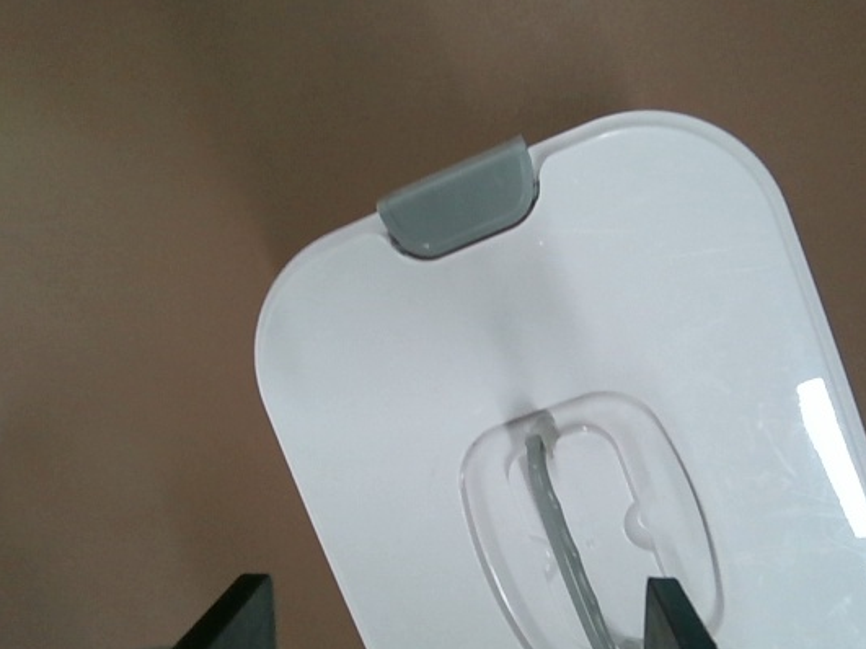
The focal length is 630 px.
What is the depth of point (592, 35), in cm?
38.5
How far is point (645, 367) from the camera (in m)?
0.258
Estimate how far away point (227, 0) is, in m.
0.410
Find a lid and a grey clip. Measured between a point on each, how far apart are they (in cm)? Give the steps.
Lid: at (571, 406), depth: about 26.5 cm
Grey clip: at (485, 194), depth: about 25.0 cm
Offset across the image: about 9.2 cm
Depth offset = 26.5 - 25.0 = 1.5 cm
Straight-line distance = sqrt(offset across the image^2 + depth offset^2) = sqrt(9.2^2 + 1.5^2) = 9.3 cm
